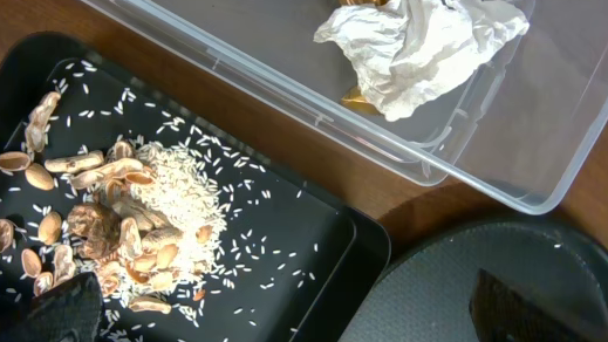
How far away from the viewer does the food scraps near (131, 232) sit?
251 mm

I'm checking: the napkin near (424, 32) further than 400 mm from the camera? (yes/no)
No

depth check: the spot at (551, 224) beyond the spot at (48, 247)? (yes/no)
Yes

